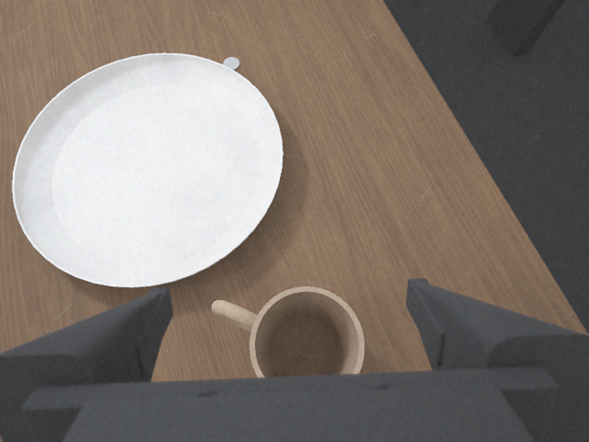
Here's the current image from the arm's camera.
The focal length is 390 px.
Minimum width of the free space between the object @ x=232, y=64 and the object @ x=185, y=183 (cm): 2.7
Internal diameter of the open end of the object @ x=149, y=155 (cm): 24.8
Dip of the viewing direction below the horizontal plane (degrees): 68
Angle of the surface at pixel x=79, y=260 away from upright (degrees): 58
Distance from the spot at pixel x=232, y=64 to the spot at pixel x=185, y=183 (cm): 15.8
